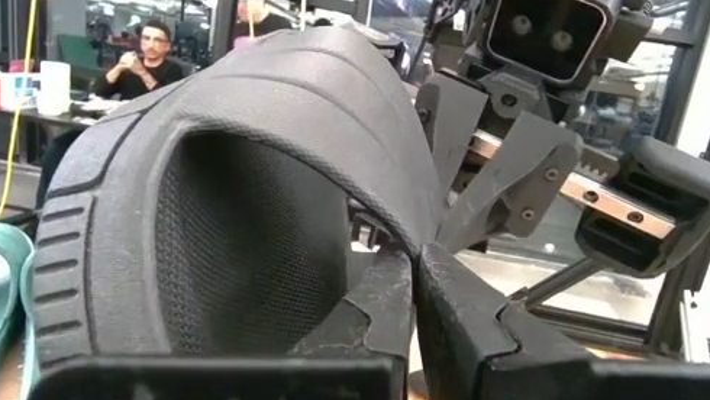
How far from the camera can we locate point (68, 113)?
2124mm

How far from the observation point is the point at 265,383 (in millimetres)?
35

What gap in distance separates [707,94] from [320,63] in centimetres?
361.7

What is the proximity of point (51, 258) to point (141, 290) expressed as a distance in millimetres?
18

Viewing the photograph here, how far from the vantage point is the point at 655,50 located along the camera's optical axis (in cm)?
310.7

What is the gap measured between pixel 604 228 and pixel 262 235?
18.2 centimetres

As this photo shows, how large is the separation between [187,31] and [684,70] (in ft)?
11.36

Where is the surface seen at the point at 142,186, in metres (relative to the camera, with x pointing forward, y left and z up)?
(0.096, 0.043, 0.003)

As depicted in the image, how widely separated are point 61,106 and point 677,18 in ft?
12.22

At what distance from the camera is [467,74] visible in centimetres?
23.4

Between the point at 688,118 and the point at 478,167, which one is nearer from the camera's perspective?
the point at 478,167

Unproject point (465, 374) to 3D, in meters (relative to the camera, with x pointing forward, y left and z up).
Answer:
(0.067, -0.016, -0.025)

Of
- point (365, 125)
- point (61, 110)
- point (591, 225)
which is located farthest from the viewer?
point (61, 110)

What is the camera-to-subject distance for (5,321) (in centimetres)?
24.6

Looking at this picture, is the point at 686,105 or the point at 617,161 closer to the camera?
the point at 617,161

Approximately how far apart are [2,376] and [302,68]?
0.754 feet

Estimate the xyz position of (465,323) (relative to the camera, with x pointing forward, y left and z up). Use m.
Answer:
(0.068, -0.016, -0.018)

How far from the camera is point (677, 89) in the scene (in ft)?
10.05

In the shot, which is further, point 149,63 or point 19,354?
point 149,63

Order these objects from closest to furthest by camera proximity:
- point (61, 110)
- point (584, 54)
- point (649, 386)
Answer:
point (649, 386) → point (584, 54) → point (61, 110)

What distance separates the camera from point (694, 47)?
9.634ft

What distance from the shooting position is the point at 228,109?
99 mm

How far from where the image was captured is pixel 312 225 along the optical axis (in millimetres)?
151
